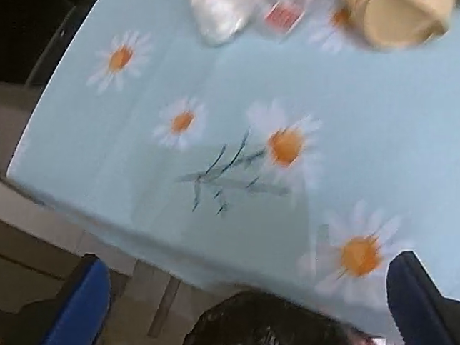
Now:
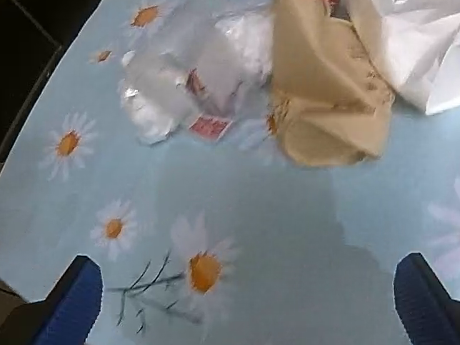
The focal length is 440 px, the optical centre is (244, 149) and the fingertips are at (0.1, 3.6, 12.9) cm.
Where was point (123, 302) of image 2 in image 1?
[197, 188]
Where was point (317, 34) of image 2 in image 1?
out of view
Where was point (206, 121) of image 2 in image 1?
[283, 10]
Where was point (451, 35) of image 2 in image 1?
out of view
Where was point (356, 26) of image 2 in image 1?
out of view
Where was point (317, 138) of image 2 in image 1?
[397, 12]
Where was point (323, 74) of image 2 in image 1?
out of view
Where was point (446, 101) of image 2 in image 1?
out of view
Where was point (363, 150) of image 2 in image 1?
[438, 19]
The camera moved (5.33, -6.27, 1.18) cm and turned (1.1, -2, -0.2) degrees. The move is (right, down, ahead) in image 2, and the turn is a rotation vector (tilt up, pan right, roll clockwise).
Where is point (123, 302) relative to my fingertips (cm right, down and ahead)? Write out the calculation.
Match in image 1: (197, 188)
Lens distortion: too large to triangulate
Depth by eye ≈ 24.1 cm
Right of the camera ≈ -7.1 cm
Down from the camera ≈ 9.0 cm
From the fingertips = (right, down, depth) − fingertips = (-7.1, 9.0, 24.1) − (0.1, 3.6, 12.9) = (-7.2, 5.4, 11.2) cm
Would the fingertips close on that exact spot? no
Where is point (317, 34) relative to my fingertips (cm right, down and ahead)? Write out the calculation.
Match in image 1: out of view, so can't triangulate
Depth by eye ≈ 18.7 cm
Right of the camera = (x − centre x) × depth / focal length = (317 − 244) × 18.7 / 440 = 3.1 cm
Down from the camera = (y − centre y) × depth / focal length = (34 − 149) × 18.7 / 440 = -4.9 cm
From the fingertips = (right, down, depth) − fingertips = (3.1, -4.9, 18.7) − (0.1, 3.6, 12.9) = (3.0, -8.5, 5.8) cm
Would the fingertips close on that exact spot? no
